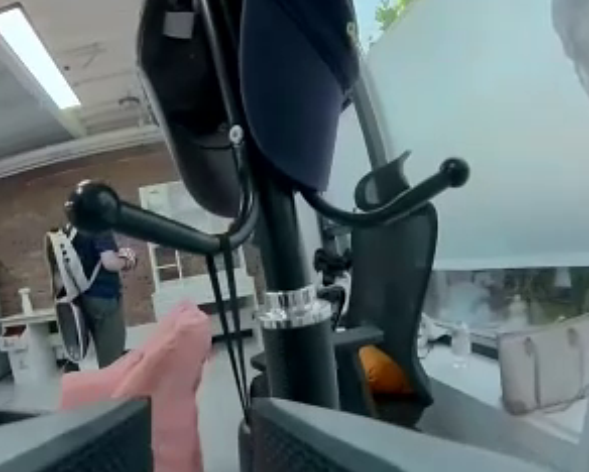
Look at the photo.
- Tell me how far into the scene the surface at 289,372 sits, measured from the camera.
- 20 cm
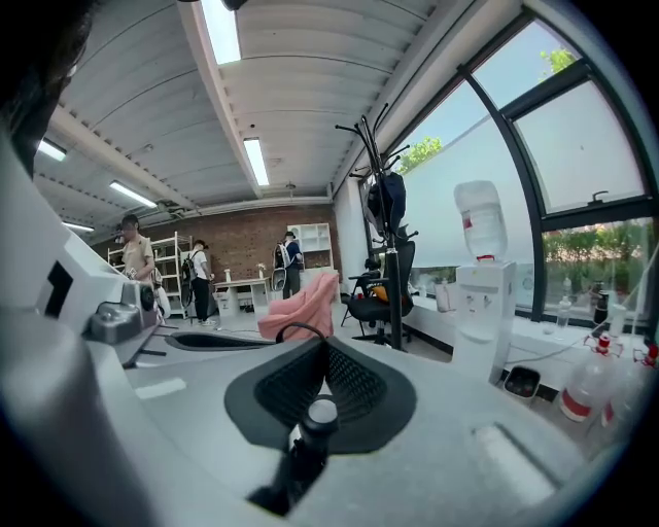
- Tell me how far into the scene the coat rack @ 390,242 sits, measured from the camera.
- 65 cm
